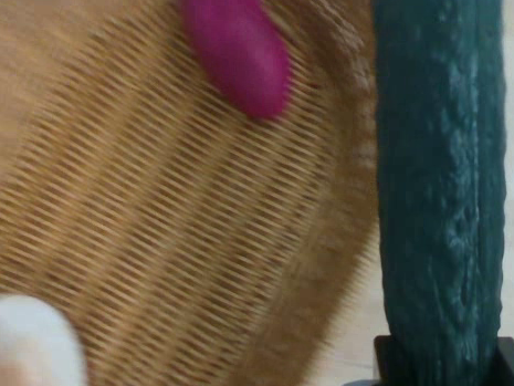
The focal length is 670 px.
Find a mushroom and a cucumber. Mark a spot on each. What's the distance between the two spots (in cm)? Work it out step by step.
Mushroom: pixel (25, 369), depth ≈ 36.3 cm
Cucumber: pixel (440, 209), depth ≈ 14.6 cm
Offset in the image plane ≈ 20.3 cm
Depth offset = 36.3 − 14.6 = 21.7 cm
Distance = √(offset in the image plane² + depth offset²) = √(20.3² + 21.7²) = 29.7 cm
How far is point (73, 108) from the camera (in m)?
0.390
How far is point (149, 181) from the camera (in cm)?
39.1
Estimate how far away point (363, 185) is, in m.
0.385
